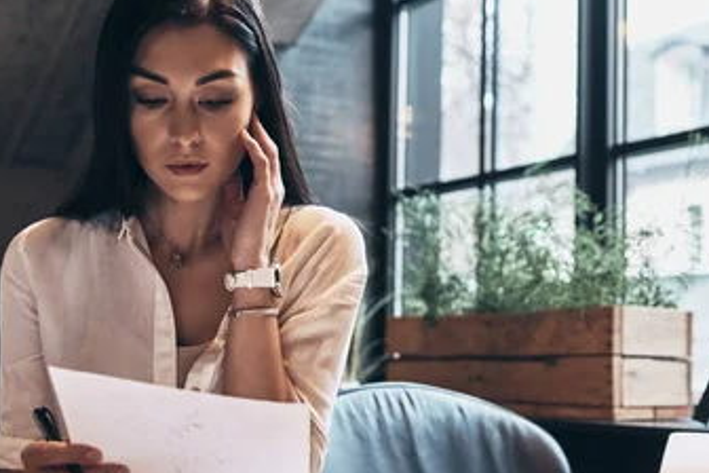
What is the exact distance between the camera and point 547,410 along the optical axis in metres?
2.92

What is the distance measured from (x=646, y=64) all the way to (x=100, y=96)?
2.16m

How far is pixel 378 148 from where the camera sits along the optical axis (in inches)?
191

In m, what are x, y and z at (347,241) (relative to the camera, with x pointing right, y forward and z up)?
(-0.01, 1.76, -0.01)

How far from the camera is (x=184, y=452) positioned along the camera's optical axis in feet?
3.83

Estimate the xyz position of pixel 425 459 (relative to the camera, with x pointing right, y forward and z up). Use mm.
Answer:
(132, 2144, -414)

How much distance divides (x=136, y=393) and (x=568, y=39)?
2.95m

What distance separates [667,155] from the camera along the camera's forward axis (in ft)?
11.1

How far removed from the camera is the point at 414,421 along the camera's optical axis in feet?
7.14

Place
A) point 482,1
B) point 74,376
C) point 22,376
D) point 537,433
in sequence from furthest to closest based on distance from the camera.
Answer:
1. point 482,1
2. point 537,433
3. point 22,376
4. point 74,376

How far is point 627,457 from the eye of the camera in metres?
2.68

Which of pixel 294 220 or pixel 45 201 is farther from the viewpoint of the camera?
pixel 45 201

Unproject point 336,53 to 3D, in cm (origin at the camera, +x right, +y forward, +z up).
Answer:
(-7, 481, 74)

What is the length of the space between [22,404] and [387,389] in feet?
2.54

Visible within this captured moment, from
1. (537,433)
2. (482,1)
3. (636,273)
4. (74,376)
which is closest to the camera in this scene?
(74,376)

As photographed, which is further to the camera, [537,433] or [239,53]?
[537,433]

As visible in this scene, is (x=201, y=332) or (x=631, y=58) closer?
(x=201, y=332)

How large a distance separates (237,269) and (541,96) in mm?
2399

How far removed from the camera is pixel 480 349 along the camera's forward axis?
320 centimetres

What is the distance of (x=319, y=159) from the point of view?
470cm

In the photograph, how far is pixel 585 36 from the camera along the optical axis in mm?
3687

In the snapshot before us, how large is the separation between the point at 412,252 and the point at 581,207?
105cm

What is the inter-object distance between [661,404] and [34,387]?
1.69m
